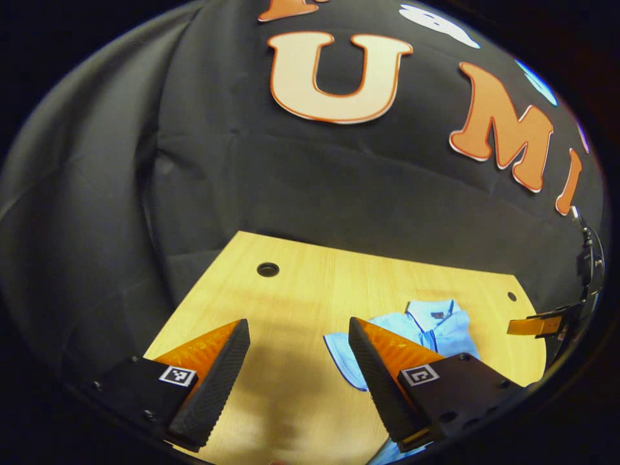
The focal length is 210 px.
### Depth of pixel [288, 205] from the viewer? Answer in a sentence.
Pixel [288, 205] lies at roughly 21.6 inches from the camera.

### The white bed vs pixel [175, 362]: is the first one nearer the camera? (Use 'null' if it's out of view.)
null

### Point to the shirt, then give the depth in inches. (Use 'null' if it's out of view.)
[425, 330], 14.1 inches

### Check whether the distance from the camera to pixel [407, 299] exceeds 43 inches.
no

